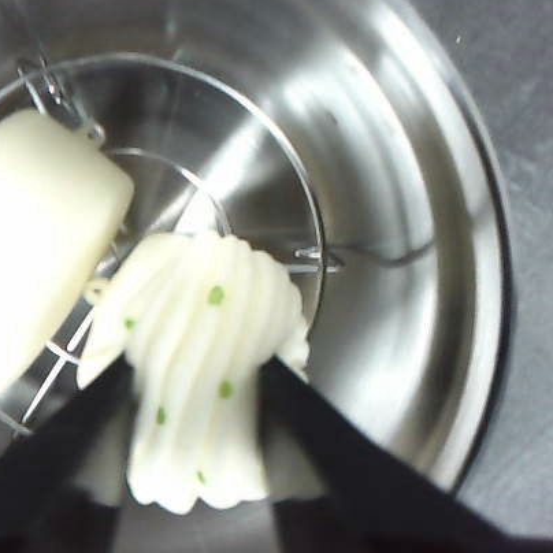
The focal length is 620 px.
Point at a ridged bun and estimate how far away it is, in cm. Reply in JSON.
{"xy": [203, 363], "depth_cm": 10.9}
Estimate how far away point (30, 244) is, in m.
0.126
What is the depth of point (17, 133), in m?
0.130
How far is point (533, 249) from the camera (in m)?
0.247
